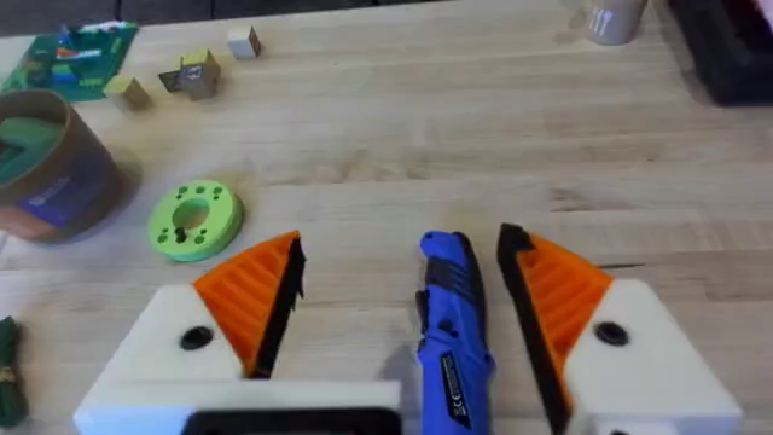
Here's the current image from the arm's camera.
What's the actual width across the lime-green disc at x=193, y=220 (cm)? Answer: 9.1 centimeters.
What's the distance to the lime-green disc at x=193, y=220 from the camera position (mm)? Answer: 455 millimeters.
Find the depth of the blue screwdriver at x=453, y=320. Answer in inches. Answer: 13.3 inches.
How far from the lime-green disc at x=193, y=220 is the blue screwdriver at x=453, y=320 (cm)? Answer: 28.6 centimeters.
